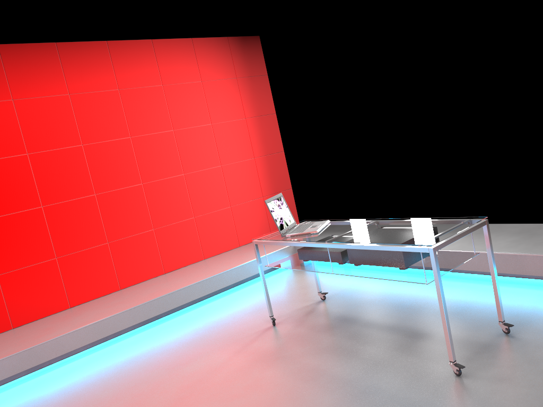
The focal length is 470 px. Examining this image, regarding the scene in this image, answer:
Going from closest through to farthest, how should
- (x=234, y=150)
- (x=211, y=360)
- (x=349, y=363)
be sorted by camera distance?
(x=349, y=363), (x=211, y=360), (x=234, y=150)

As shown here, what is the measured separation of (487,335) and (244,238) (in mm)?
3409

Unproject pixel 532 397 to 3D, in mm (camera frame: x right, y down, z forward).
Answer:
(1157, 860, 2087)

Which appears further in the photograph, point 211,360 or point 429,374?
point 211,360

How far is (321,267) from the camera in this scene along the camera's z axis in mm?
3122

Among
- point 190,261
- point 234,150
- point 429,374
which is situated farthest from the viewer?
point 234,150

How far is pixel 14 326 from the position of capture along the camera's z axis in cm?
420

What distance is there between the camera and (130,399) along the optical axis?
2.91m

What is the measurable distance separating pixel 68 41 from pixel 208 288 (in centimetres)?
276

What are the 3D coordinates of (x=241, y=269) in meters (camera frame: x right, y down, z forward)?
(-0.30, 0.66, 4.73)

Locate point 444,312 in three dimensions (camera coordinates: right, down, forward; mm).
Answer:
(862, 547, 2349)

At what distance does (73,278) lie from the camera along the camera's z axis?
14.8ft

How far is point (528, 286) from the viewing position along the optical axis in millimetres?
3279

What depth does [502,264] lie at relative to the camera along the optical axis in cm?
335

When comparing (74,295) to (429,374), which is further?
(74,295)

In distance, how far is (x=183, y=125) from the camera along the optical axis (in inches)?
208

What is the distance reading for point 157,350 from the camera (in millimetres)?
3614

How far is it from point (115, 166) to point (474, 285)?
3.51 meters

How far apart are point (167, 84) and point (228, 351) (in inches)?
123

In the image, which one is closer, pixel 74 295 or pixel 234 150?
pixel 74 295

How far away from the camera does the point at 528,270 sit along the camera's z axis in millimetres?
3216

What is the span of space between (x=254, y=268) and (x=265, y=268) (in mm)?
141

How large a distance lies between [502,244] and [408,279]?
1.44 m
